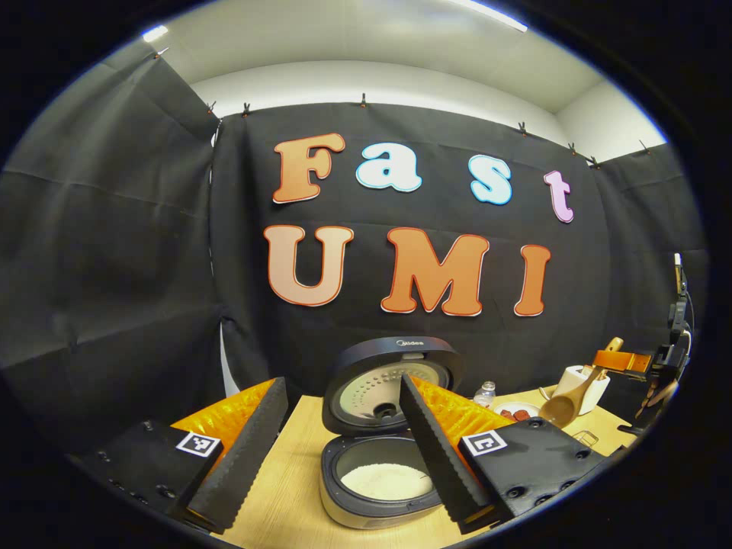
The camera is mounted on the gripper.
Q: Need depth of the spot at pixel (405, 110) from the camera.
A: 32.4 inches
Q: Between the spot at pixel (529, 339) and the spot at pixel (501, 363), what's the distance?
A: 6.5 inches
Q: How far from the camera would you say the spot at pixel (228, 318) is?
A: 34.2 inches
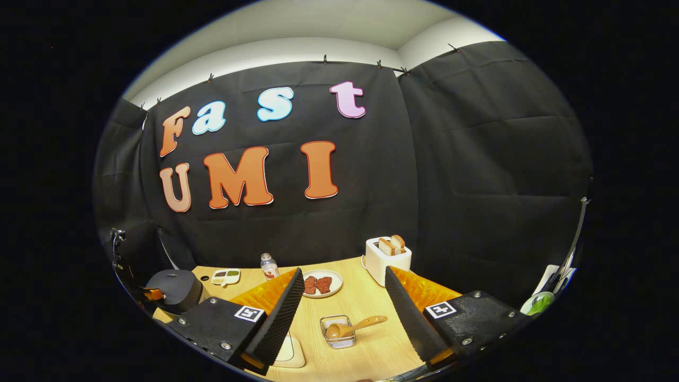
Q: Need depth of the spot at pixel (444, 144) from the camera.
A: 28.6 inches
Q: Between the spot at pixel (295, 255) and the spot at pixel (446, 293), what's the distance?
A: 34.4 inches
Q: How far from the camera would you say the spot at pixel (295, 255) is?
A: 33.0 inches
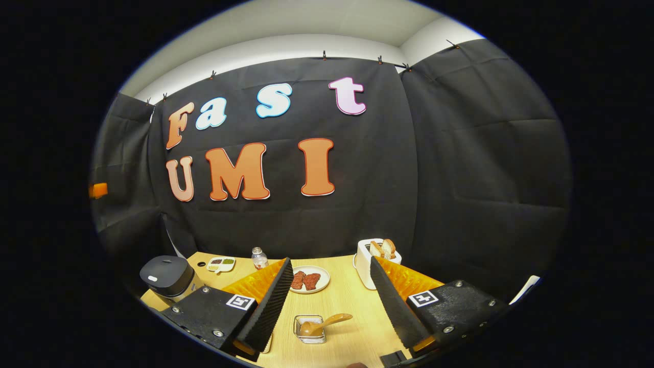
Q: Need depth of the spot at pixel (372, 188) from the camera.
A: 32.7 inches
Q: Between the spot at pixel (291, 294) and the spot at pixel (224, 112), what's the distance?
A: 41.9 inches
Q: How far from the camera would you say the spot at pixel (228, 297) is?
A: 2.4 inches
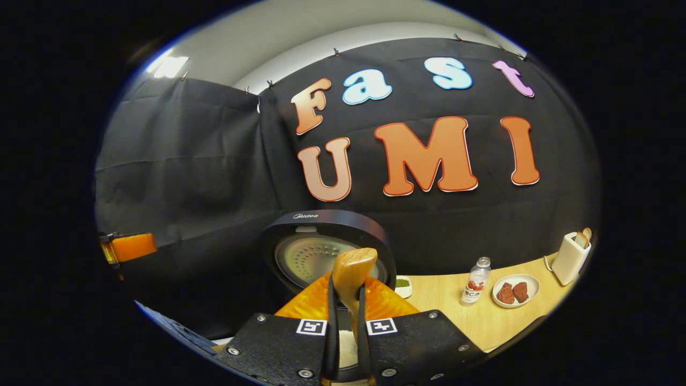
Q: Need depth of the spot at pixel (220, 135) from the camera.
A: 28.3 inches
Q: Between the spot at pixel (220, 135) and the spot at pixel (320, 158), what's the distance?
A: 24.1 inches
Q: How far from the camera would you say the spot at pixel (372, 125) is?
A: 25.9 inches
